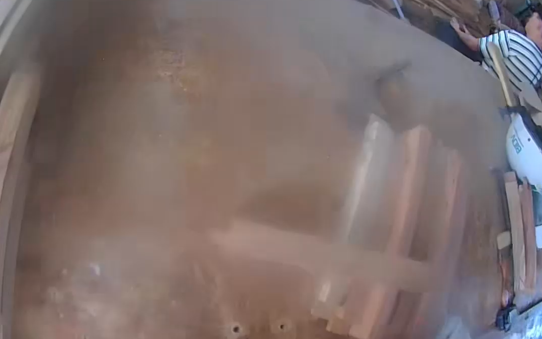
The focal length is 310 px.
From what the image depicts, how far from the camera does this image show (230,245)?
1.235ft

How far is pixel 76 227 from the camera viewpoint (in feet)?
1.036

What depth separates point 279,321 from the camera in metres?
0.378

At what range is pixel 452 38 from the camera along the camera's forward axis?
5.002 ft

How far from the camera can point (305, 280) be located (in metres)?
0.386

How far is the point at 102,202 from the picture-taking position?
33.6 cm

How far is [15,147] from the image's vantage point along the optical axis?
256 millimetres

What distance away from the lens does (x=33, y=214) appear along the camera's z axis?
0.297 meters

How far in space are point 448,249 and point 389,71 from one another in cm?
33.4

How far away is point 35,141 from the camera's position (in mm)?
310

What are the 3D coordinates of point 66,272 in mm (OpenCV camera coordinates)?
(-241, 117, 296)

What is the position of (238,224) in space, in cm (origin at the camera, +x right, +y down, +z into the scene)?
(-4.0, 6.9, 38.7)

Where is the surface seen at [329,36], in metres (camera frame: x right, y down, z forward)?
(0.109, -0.238, 0.516)

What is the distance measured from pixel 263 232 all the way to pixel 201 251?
8.1cm
